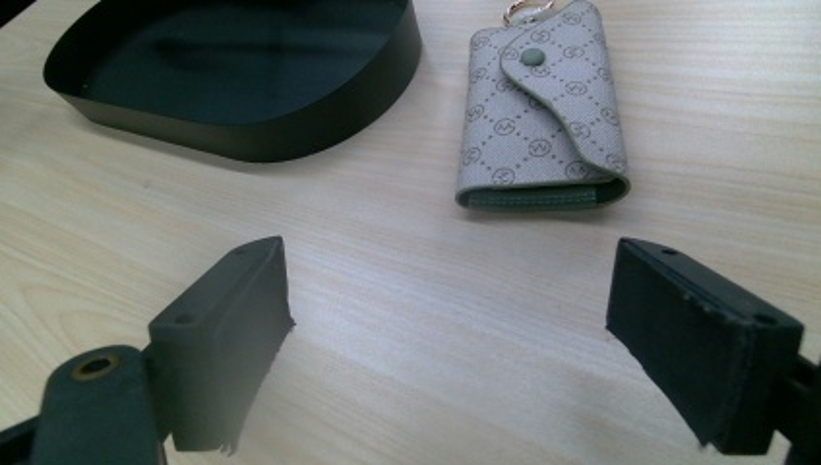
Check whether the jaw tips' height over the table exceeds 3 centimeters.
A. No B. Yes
B.
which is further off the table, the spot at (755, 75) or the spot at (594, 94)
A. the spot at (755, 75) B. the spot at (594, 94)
B.
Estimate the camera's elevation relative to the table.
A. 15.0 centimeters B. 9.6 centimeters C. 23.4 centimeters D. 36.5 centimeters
A.
